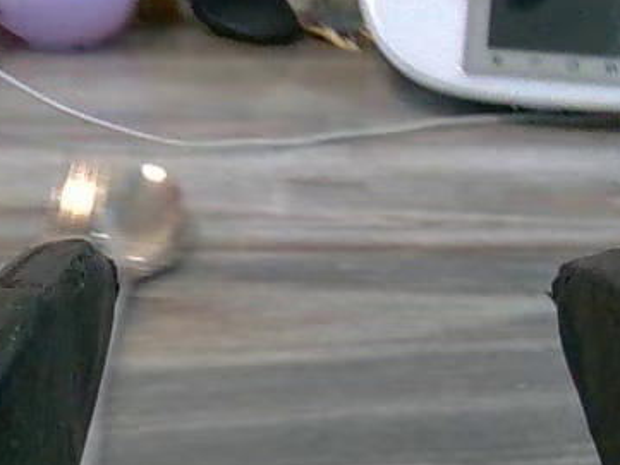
Quick check: how far is point (x=33, y=290) from point (x=354, y=453) in centimetres?
14.9 cm

Between point (x=591, y=371) and point (x=529, y=244), how far is it in centimetres?
24.6 cm

Of point (x=529, y=244) and point (x=354, y=453), which sits deeper in the scene?
point (x=529, y=244)

Could you figure out which of point (x=33, y=290) and point (x=500, y=247) is farther away?
point (x=500, y=247)

Camera-to-point (x=189, y=254) range in centimetres?
30.5 cm

Tell me how far into the scene point (x=201, y=462) sits, measured from the camera. (Unit: centimetres)
20.0 cm

